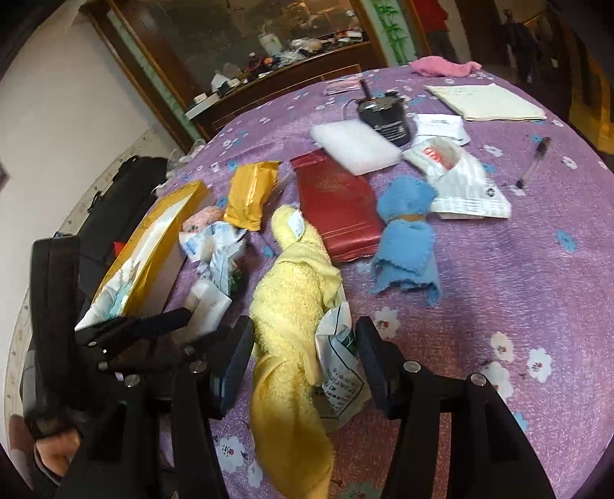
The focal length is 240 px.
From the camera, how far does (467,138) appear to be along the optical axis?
0.20m

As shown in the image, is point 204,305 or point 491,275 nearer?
point 491,275

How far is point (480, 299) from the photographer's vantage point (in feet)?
0.37

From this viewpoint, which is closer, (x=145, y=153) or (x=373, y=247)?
(x=373, y=247)

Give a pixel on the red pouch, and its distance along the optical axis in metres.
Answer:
(338, 207), 0.185 metres

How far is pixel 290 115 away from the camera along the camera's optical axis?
48.0 cm

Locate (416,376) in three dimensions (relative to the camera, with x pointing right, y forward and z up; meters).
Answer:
(0.039, 0.069, -0.040)

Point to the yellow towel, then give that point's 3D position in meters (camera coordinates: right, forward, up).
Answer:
[292, 319], at (-0.006, 0.116, -0.029)

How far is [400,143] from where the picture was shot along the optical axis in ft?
0.78

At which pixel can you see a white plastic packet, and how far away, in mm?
[338, 369], 107 mm

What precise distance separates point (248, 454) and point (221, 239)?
0.645 ft

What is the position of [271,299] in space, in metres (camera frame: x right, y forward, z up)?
(-0.017, 0.123, -0.021)

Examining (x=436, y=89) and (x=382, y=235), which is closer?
(x=382, y=235)

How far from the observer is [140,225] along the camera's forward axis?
0.38 m

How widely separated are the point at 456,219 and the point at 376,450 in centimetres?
16.6

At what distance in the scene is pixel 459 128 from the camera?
213mm

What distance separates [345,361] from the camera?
0.11 m

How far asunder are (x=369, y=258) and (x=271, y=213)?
127 millimetres

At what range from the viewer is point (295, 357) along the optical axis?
0.346 feet

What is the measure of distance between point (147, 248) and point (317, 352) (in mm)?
405
